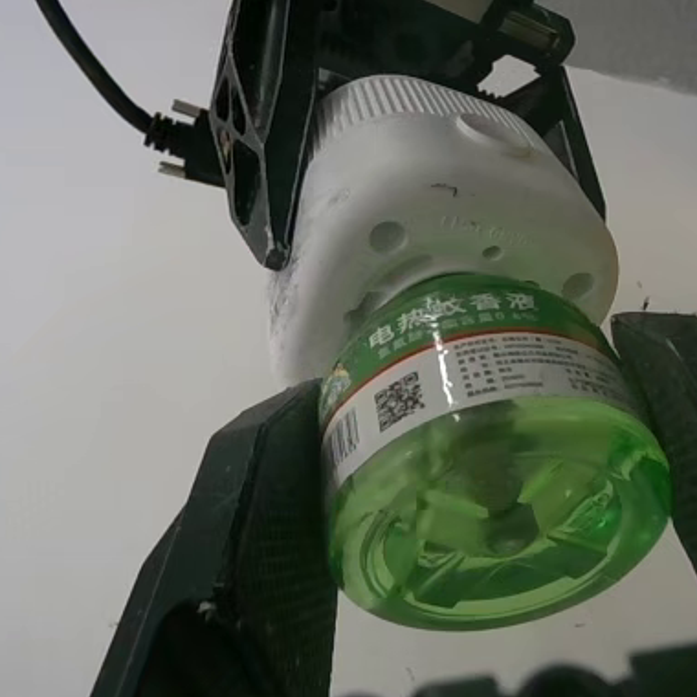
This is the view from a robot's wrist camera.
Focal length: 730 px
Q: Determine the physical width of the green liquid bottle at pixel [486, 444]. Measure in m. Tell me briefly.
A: Probably around 0.038 m.
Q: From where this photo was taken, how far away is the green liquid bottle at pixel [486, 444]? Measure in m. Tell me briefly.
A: About 0.077 m from the camera.
